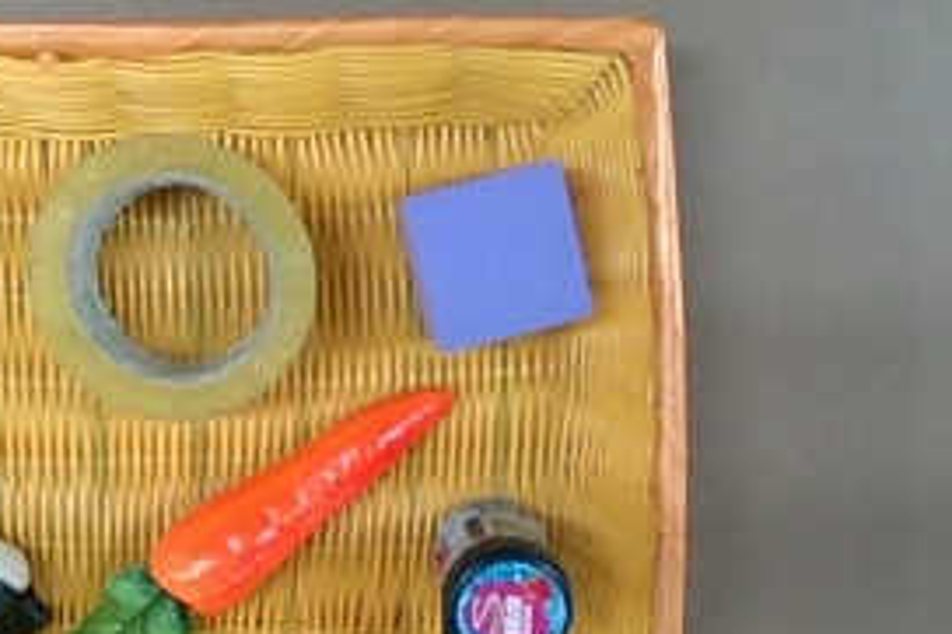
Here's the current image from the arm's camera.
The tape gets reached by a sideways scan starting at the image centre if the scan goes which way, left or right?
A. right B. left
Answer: B.
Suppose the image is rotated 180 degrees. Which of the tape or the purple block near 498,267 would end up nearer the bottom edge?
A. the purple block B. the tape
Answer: A.
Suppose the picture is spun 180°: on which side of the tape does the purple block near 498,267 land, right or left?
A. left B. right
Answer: A.
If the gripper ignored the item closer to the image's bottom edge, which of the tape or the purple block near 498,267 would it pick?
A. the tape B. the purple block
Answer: B.
